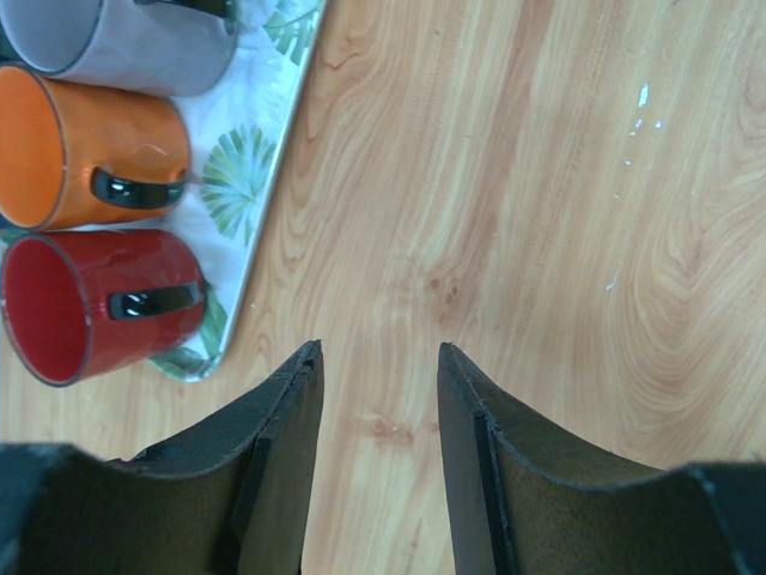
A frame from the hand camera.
After a horizontal flip (left swapped with right), which half of the image would the orange mug be in, right or left?
right
Assuming grippers parked at each side edge of the image and the closer one picks things up, will the left gripper pick up the handle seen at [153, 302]?
yes
